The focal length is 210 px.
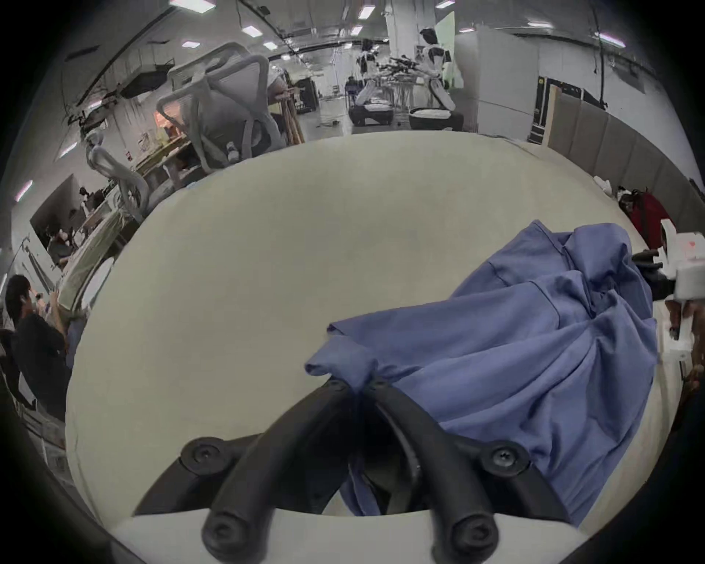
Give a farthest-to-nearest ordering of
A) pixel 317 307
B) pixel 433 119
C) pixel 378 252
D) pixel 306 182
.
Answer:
pixel 433 119 > pixel 306 182 > pixel 378 252 > pixel 317 307

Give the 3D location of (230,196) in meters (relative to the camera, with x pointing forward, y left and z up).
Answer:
(0.442, 0.309, 0.217)

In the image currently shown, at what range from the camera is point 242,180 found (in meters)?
0.50

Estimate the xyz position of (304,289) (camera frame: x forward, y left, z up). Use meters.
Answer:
(0.227, 0.053, -0.007)

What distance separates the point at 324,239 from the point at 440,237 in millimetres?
153

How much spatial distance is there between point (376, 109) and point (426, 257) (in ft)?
11.43

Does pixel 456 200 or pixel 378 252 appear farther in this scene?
pixel 456 200

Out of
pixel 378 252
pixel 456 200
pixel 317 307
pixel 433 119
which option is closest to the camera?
pixel 317 307

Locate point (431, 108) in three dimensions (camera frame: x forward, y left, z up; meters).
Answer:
(1.972, -1.022, 2.259)

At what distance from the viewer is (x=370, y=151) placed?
1.611ft

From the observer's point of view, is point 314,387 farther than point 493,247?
No

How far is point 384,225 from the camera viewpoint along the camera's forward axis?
278 millimetres

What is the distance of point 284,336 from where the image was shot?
194 mm

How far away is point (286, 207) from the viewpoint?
1.139 ft

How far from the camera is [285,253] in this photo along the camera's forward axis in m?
0.27

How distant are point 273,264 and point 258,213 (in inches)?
6.29

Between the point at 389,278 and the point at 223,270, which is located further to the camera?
the point at 223,270

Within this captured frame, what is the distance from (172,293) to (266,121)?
96.7 cm

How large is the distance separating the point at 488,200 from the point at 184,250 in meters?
0.59

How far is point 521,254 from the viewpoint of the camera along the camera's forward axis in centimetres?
17.8

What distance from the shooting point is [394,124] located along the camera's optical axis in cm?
268.6

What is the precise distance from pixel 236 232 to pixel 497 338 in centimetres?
39.4

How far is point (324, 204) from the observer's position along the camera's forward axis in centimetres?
33.4
